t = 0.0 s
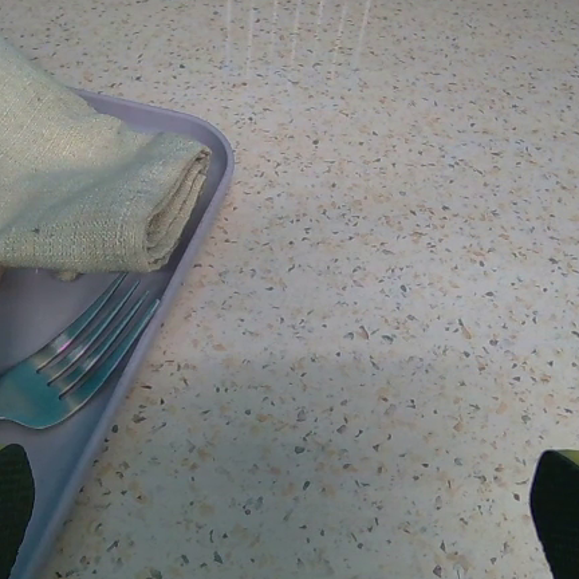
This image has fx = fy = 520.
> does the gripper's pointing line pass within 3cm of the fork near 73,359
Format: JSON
{"answer": false}
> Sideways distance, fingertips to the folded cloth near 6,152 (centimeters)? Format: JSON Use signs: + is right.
{"right_cm": -10.4}
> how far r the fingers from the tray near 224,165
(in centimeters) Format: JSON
{"answer_cm": 17.6}
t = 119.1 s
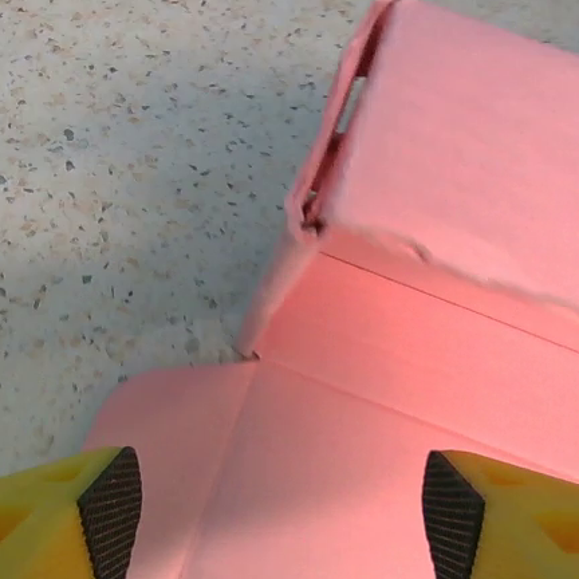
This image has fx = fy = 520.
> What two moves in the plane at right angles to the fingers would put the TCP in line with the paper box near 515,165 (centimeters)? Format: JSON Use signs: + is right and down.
{"right_cm": 3.3, "down_cm": -5.5}
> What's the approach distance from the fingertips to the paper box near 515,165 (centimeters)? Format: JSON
{"answer_cm": 0.6}
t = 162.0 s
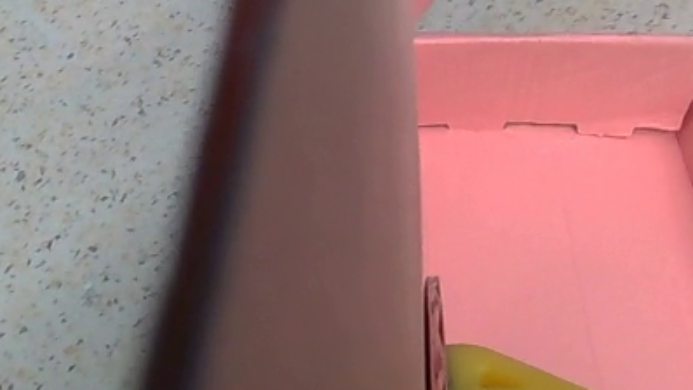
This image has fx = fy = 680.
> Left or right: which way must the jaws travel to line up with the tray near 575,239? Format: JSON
{"answer": "right"}
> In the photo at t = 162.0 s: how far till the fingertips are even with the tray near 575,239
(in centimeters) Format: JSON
{"answer_cm": 11.1}
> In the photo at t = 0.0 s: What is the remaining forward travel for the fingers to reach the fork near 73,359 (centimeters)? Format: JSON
{"answer_cm": 7.1}
